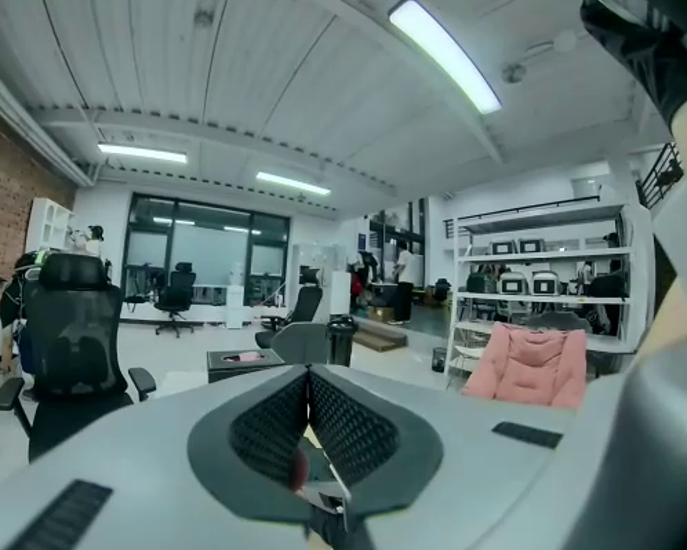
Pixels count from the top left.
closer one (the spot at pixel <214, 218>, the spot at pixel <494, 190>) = The spot at pixel <214, 218>
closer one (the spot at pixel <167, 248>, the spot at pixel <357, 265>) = The spot at pixel <167, 248>
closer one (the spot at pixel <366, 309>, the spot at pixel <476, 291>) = The spot at pixel <476, 291>
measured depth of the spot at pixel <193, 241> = 3.6 m
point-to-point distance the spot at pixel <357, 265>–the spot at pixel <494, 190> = 4.7 m
